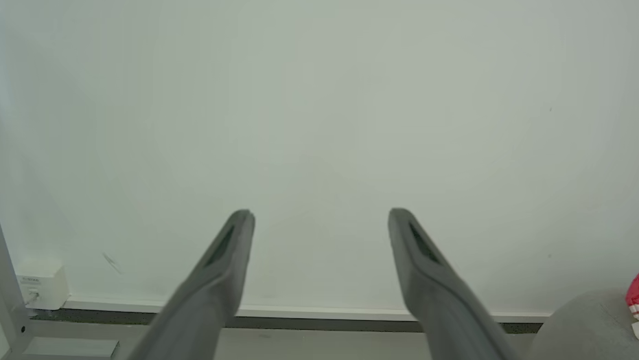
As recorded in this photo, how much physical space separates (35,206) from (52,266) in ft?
0.441

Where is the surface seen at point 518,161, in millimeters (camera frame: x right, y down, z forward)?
(420, -38, 706)

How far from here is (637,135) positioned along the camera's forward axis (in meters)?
0.708

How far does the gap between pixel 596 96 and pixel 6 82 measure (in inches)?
43.66

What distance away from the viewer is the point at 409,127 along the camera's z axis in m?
0.656

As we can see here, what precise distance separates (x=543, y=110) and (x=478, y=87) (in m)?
0.154

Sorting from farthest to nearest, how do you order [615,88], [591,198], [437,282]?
[591,198], [615,88], [437,282]

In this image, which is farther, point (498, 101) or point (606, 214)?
point (606, 214)

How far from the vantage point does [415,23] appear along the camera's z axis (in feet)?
1.931

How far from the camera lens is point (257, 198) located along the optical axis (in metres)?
0.678

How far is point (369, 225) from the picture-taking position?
728 millimetres

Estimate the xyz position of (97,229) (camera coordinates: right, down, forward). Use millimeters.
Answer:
(-460, 103, 668)

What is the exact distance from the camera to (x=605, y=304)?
0.545m

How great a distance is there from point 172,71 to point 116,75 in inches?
3.84

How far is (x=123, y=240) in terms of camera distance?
682 millimetres

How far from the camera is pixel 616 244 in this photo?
817 millimetres

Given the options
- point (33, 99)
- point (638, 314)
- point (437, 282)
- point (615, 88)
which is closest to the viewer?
point (437, 282)

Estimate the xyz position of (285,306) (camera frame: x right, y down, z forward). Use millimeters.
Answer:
(-83, 304, 788)

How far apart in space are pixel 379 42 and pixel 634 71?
52.8cm

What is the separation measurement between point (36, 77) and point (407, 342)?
3.152 ft

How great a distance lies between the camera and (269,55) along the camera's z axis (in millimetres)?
584

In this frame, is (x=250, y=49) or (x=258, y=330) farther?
(x=258, y=330)
